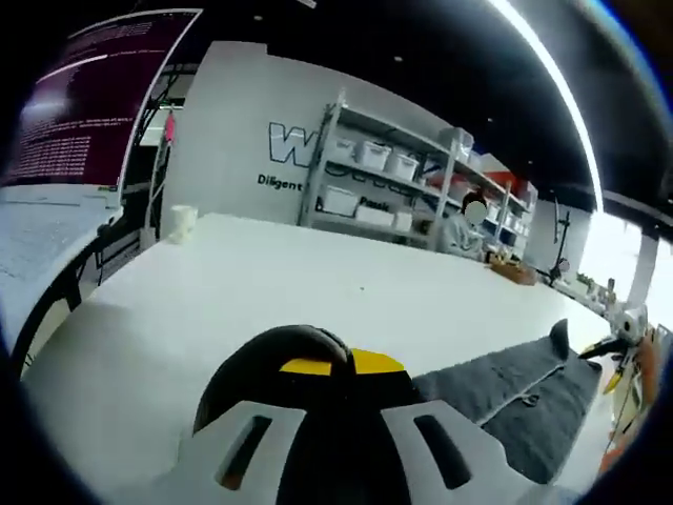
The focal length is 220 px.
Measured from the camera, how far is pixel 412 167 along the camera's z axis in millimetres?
2254

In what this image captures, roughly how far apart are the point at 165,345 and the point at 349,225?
2570 mm

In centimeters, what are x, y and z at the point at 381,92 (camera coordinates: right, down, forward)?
(54.5, -215.9, 242.8)

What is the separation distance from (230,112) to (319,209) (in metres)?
1.57

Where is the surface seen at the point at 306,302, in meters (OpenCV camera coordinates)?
(-0.056, 0.082, 0.355)

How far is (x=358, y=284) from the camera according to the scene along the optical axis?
19.14 inches

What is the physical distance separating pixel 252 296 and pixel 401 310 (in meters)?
0.27

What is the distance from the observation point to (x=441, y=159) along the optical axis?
2748mm

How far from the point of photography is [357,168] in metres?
2.16

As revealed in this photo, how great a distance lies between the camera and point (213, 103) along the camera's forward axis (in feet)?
5.92

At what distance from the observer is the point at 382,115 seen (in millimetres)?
2528

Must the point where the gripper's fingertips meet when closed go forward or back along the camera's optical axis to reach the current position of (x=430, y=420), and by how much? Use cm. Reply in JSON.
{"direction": "back", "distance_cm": 7.4}

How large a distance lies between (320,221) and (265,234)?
184.7cm

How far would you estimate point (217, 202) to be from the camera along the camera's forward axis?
2206 millimetres

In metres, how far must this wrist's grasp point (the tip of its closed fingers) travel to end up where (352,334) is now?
0.19

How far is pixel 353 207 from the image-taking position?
8.017ft

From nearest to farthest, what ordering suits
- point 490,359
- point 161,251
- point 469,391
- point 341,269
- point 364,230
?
point 469,391
point 490,359
point 161,251
point 341,269
point 364,230

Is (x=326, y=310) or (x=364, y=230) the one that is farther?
(x=364, y=230)

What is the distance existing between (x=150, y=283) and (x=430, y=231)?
9.220 feet

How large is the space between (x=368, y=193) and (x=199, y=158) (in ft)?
6.97

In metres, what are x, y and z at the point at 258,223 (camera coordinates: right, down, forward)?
(-0.334, -0.115, 0.857)

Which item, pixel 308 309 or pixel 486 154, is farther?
pixel 486 154

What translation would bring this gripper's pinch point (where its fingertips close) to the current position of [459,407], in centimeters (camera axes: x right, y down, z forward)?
(13.3, 12.1, 5.2)

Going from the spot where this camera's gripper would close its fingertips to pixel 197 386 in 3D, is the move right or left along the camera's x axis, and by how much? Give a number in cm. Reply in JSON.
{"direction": "left", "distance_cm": 12.6}

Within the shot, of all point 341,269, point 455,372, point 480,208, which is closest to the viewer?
point 455,372

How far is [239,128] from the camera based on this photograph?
6.761 ft

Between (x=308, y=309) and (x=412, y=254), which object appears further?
(x=412, y=254)
